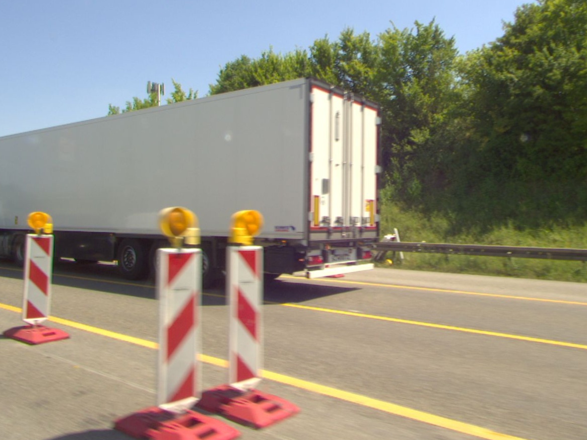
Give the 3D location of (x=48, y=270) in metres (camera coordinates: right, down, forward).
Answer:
(-3.16, 0.63, 6.77)

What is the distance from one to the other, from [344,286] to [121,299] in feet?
15.8

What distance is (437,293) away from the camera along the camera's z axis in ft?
33.2

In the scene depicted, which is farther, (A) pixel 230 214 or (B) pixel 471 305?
(A) pixel 230 214

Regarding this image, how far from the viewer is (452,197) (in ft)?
69.8

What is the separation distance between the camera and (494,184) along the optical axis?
66.9 feet

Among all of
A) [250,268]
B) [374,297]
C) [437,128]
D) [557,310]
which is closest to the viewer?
[250,268]

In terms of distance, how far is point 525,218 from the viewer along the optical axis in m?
17.7

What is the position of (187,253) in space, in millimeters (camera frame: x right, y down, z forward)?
(-745, 230, 3610)

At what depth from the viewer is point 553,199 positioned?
58.7ft

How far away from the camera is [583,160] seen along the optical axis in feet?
60.9

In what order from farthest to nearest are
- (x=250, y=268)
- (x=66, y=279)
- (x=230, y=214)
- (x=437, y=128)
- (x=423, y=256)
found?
1. (x=437, y=128)
2. (x=423, y=256)
3. (x=66, y=279)
4. (x=230, y=214)
5. (x=250, y=268)

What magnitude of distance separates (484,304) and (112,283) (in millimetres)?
8232

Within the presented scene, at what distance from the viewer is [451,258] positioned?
1484cm

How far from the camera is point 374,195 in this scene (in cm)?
984

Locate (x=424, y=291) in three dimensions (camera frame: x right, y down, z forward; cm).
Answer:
(282, 148, 1042)

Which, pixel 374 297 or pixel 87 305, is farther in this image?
pixel 374 297

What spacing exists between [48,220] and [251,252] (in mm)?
12915

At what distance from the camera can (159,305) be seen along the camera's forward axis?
28.9 feet

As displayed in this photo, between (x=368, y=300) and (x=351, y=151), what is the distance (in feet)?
8.89

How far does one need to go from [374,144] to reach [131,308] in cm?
533

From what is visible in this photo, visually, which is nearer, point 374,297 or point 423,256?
point 374,297

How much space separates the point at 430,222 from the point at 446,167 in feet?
16.2
